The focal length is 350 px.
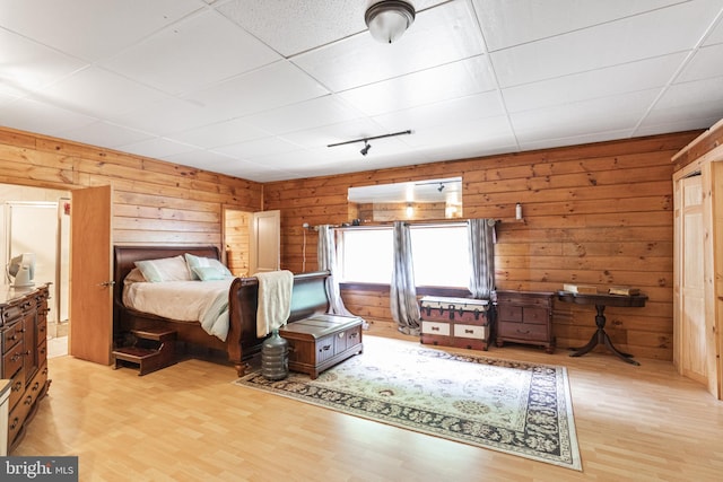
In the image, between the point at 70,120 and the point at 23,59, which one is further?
the point at 70,120

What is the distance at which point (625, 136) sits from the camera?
155 inches

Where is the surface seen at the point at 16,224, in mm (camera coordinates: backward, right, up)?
(-5086, -5034, 247)

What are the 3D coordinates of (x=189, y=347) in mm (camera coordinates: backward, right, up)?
(-4512, -2229, -1374)

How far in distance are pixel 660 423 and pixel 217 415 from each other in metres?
3.23

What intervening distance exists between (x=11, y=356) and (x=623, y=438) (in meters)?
4.00

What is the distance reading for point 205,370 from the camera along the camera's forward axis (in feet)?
11.9

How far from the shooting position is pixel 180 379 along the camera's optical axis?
338 centimetres

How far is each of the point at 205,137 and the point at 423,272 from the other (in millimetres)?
3531

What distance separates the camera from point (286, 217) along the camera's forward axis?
647 centimetres

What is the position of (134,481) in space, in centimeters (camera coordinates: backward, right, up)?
(-190, -124, -131)

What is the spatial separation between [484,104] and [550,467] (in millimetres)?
2707

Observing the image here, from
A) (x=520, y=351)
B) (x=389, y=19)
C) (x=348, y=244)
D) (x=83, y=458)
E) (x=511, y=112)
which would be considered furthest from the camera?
(x=348, y=244)

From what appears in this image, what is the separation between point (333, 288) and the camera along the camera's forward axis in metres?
5.70

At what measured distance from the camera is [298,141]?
161 inches

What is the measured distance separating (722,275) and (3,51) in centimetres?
550

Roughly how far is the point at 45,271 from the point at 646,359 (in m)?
8.20

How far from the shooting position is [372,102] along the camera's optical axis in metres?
2.98

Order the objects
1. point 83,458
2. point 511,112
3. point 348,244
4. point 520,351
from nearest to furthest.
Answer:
point 83,458, point 511,112, point 520,351, point 348,244

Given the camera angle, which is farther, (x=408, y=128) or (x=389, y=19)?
(x=408, y=128)

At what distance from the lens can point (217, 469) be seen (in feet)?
6.61

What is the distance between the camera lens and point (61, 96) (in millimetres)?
2830
